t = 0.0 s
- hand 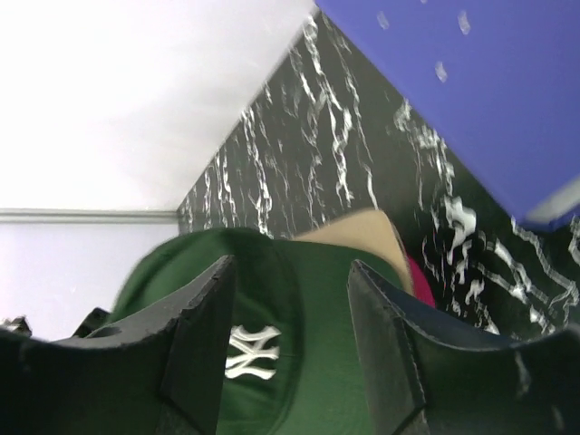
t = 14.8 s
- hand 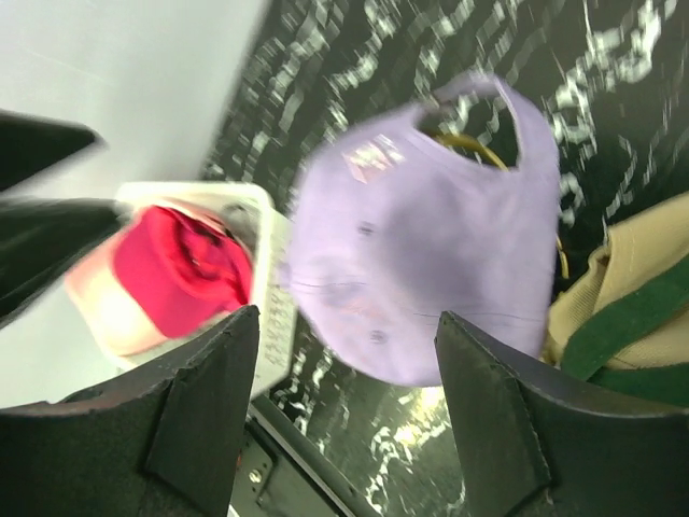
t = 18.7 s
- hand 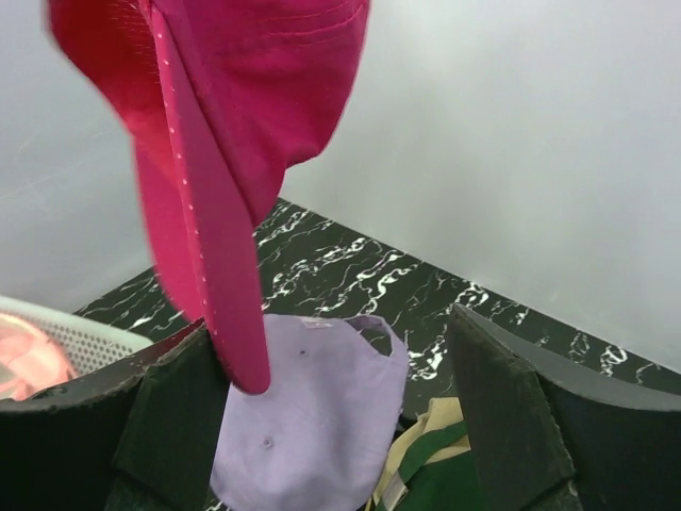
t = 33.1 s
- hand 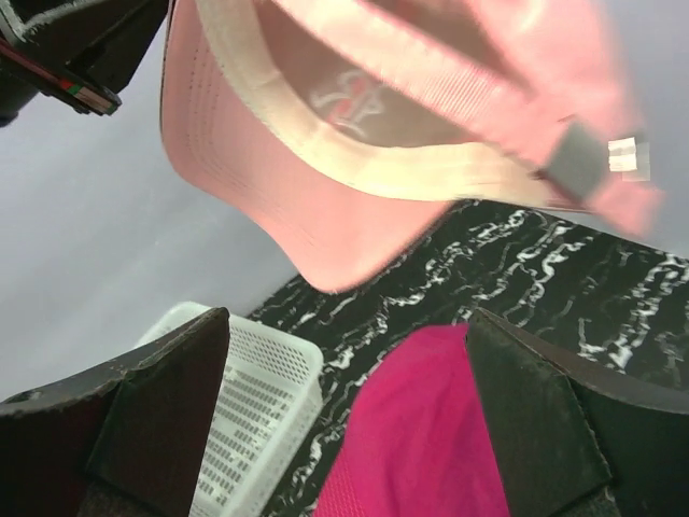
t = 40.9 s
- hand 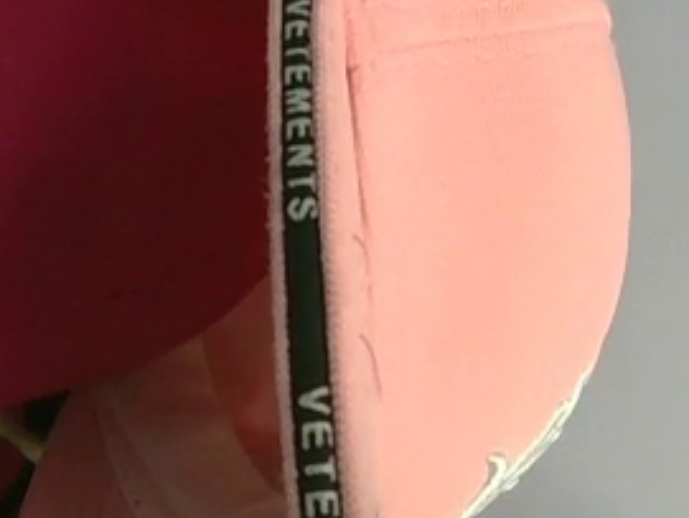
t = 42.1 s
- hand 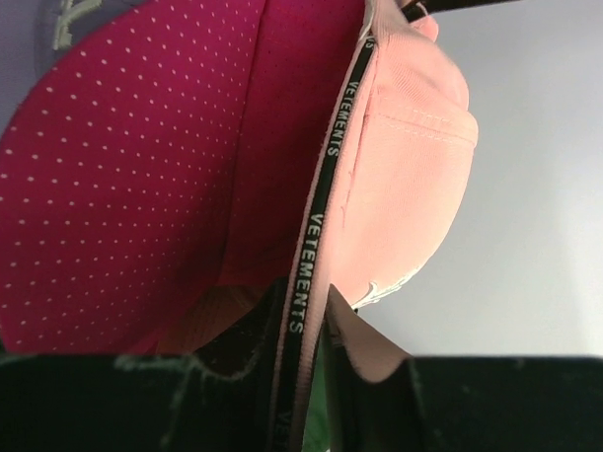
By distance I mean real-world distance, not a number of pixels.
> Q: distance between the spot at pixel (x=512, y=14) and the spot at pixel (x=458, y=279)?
about 42.6 cm
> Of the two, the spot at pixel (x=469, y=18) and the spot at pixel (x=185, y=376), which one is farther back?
the spot at pixel (x=469, y=18)
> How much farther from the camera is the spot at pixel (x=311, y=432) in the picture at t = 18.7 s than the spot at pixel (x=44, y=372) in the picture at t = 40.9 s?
8.0 cm
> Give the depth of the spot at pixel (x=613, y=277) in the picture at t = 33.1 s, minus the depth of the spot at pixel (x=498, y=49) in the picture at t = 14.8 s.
15.6 cm
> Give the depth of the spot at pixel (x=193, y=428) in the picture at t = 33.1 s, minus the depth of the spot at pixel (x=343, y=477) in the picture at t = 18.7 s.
-17.3 cm
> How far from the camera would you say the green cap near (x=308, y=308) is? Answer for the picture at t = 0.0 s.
about 25.3 cm
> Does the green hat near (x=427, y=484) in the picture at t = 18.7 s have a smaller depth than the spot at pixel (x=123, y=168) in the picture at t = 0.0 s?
yes
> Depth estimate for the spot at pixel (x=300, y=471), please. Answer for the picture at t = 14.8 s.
about 52.1 cm
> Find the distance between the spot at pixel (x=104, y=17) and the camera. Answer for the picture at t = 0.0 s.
about 45.1 cm
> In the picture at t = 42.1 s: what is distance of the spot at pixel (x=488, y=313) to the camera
about 69.8 cm
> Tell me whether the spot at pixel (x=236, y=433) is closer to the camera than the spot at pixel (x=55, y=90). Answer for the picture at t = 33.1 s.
no
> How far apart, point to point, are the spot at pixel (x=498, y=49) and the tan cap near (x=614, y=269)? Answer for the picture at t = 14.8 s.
about 34.4 cm
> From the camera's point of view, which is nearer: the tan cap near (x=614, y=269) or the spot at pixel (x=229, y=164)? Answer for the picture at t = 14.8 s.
the tan cap near (x=614, y=269)
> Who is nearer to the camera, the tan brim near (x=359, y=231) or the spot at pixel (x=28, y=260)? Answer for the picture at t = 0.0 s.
the tan brim near (x=359, y=231)
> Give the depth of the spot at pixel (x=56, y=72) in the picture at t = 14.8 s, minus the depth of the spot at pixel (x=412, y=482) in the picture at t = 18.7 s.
26.6 cm
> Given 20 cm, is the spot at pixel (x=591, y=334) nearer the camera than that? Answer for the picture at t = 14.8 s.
yes
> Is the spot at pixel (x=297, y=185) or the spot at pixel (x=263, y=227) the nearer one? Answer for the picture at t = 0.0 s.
the spot at pixel (x=297, y=185)
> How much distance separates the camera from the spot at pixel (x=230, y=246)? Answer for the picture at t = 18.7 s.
about 12.2 cm
